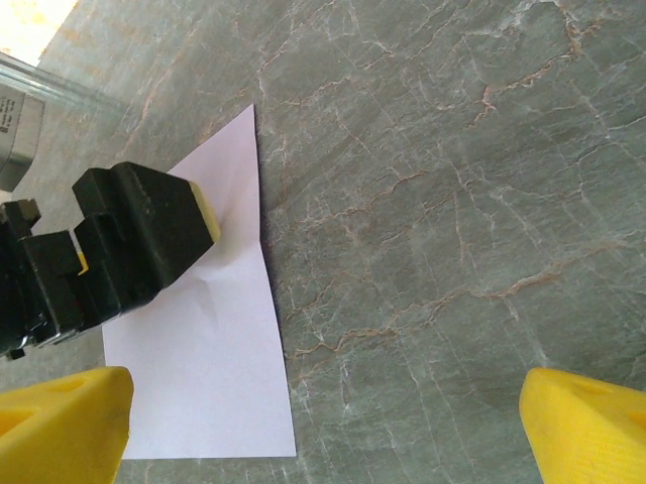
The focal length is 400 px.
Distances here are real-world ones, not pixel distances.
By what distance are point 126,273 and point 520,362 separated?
0.508 feet

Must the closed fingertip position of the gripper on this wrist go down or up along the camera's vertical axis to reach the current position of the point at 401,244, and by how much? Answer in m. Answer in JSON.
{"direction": "up", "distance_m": 0.033}

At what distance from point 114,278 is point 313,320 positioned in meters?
0.086

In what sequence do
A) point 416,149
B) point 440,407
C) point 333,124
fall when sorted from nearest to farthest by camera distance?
1. point 440,407
2. point 416,149
3. point 333,124

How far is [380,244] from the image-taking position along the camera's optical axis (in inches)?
6.51

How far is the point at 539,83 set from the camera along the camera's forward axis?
135 millimetres

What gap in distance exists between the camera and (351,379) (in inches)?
6.43

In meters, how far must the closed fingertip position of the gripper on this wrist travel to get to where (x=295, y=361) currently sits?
0.095

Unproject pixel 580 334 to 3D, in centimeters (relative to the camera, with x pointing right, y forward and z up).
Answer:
(7.5, 11.5, -2.8)

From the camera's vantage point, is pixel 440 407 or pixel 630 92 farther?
pixel 440 407

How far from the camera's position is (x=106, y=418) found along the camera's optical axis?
83mm

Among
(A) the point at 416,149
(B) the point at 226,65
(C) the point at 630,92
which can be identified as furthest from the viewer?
(B) the point at 226,65

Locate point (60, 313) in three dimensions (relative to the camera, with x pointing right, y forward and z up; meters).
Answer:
(-0.106, 0.156, -0.030)

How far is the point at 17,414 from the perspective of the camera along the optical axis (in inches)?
2.80

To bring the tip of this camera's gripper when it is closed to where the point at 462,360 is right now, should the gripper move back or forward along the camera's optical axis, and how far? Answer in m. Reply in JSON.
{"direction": "forward", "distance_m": 0.042}

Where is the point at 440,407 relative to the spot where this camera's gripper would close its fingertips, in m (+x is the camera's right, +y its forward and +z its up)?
(0.039, 0.045, -0.024)

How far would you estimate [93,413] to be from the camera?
0.079m

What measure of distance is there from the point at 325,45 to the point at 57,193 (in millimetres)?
423

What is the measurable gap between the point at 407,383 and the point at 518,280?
55mm

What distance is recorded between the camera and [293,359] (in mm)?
185

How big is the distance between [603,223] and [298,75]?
0.165 metres

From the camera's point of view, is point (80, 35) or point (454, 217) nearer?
point (454, 217)

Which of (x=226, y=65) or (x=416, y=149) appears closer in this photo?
(x=416, y=149)

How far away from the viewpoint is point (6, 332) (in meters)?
0.164

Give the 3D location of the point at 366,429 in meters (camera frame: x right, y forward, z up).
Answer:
(0.016, 0.155, -0.075)

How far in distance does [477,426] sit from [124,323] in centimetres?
26.9

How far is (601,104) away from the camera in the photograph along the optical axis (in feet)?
0.399
